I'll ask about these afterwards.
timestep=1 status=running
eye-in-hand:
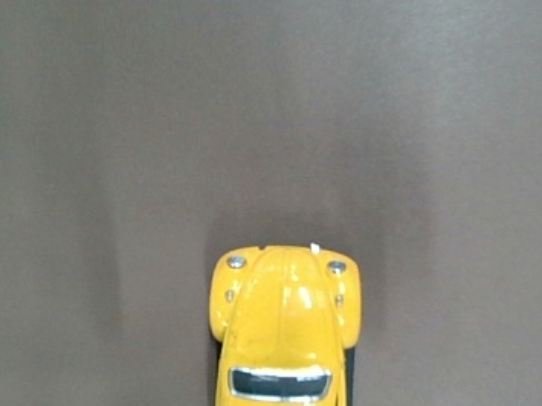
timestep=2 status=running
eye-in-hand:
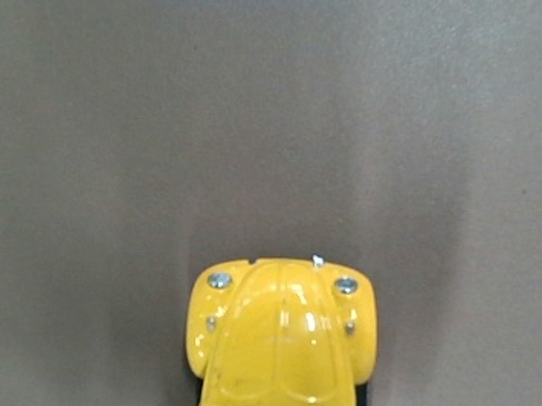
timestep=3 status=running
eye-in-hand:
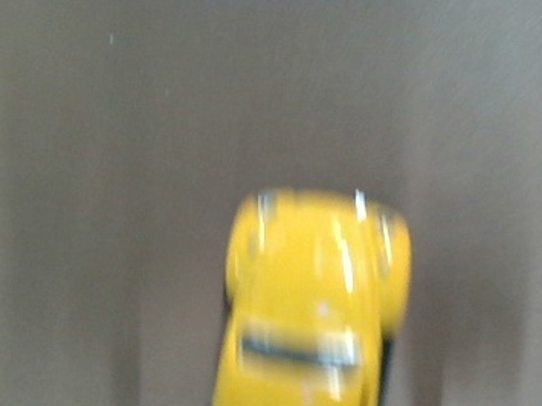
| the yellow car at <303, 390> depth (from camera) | 12.7 cm |
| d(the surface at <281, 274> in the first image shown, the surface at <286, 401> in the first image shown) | 3.6 cm |
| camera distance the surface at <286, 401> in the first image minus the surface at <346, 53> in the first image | -2.9 cm |
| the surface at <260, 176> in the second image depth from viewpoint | 15.8 cm |
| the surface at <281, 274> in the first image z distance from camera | 17.2 cm |
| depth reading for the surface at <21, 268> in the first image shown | 20.5 cm |
